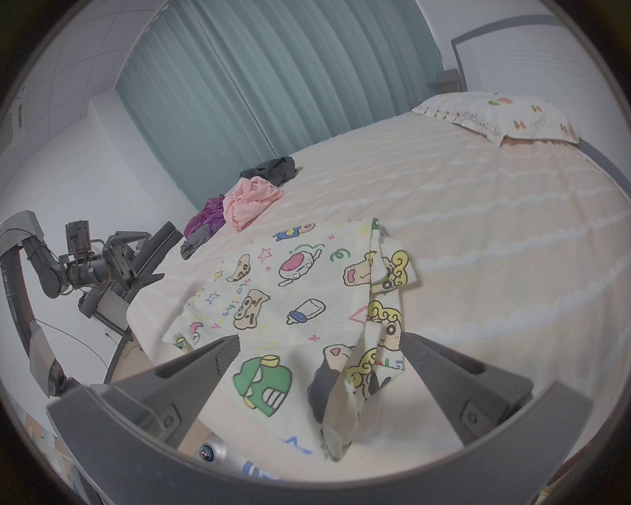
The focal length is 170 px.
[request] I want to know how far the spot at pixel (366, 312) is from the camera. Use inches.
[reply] Approx. 5.2 inches.
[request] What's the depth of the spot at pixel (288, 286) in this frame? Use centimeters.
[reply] Approx. 18.6 centimeters.
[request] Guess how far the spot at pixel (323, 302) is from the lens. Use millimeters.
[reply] Approx. 157 millimeters.
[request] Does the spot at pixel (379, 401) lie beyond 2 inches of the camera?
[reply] Yes.
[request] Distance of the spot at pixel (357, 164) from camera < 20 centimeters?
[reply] No.
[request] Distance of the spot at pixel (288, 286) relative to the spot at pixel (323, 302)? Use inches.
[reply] Approx. 1.9 inches.
